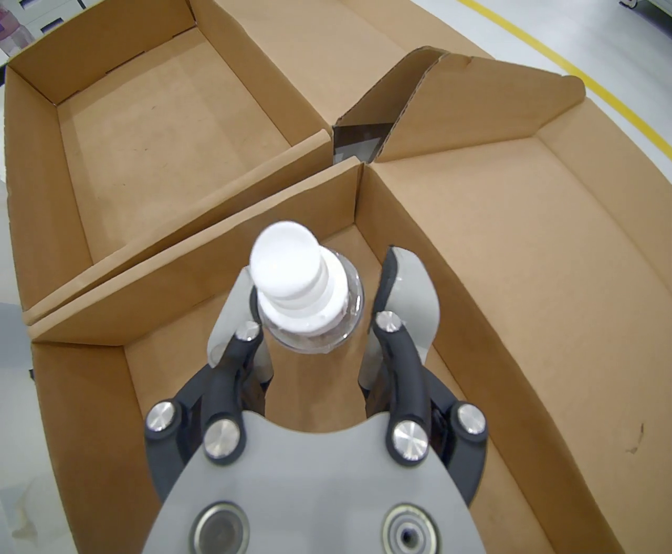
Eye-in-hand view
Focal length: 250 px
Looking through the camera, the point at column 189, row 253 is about thirteen centimetres away.
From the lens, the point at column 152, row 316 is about seventeen centimetres away.
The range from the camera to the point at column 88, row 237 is twenty-two centimetres.
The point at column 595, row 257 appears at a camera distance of sixteen centimetres.
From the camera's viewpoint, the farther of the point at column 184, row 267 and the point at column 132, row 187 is the point at column 132, row 187.
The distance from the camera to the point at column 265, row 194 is fifteen centimetres.
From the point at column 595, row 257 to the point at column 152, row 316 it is thirty centimetres.
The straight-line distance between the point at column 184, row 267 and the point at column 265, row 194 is six centimetres.
